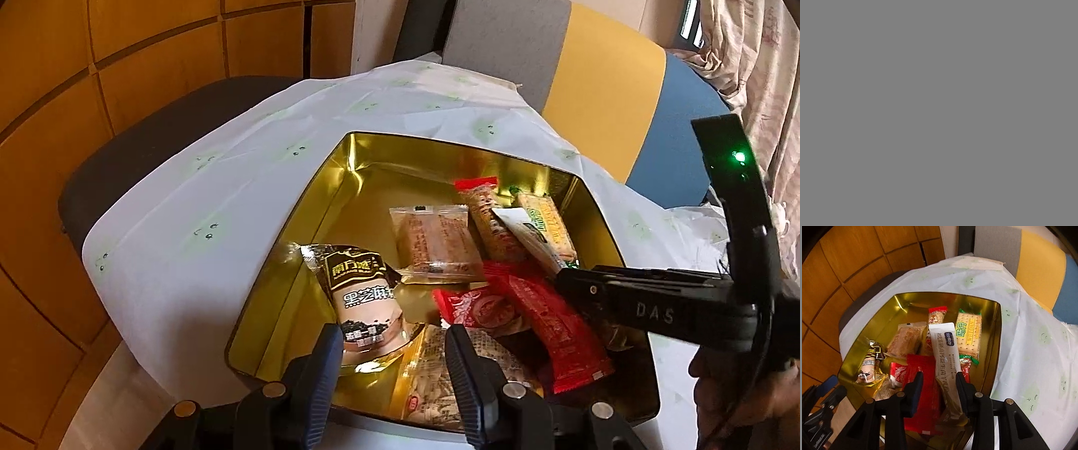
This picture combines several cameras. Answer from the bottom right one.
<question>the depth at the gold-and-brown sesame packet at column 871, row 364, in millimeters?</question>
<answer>171 mm.</answer>
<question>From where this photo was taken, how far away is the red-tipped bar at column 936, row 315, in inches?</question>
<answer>7.8 in.</answer>
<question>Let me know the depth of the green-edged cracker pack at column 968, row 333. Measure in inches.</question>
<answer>6.9 in.</answer>
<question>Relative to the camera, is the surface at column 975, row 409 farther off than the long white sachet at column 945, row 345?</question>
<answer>No.</answer>
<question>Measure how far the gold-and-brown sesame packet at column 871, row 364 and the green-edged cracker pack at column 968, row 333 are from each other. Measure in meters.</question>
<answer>0.189 m.</answer>
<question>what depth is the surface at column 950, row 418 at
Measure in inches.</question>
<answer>4.0 in.</answer>
